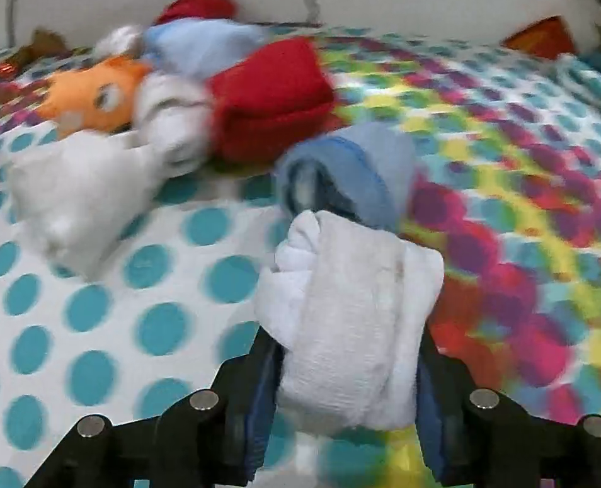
How far away from the viewer does the spot at [600, 84] sit, in millimetres? No need to be exact. Use a full sentence. The spot at [600, 84] sits 242 millimetres from the camera.
How far away from the viewer does the spot at [512, 172] sit, in millimetres? No need to be exact. Use a full sentence. The spot at [512, 172] sits 203 millimetres from the camera.
How far away from the viewer does the spot at [299, 469] sit, in millimetres? No need to be exact. Use a full sentence. The spot at [299, 469] sits 114 millimetres from the camera.
How far away from the viewer does the spot at [522, 47] sit, in millimetres? No need to be exact. Use a full sentence. The spot at [522, 47] sits 323 millimetres from the camera.
How far away from the viewer does the spot at [230, 350] sit, in millimetres? No need to be exact. Use a full sentence. The spot at [230, 350] sits 142 millimetres from the camera.
How far away from the viewer does the spot at [484, 247] sit, in millimetres? No need to be exact. Use a full sentence. The spot at [484, 247] sits 169 millimetres from the camera.
